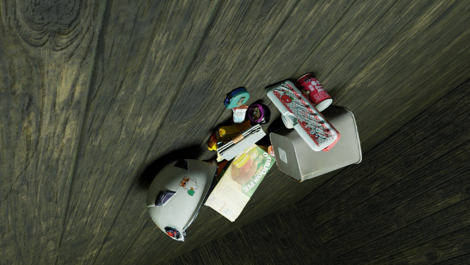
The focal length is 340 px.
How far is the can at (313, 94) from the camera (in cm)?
89.9
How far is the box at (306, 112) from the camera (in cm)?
85.1
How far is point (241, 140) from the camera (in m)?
0.881
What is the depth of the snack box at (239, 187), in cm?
106.1
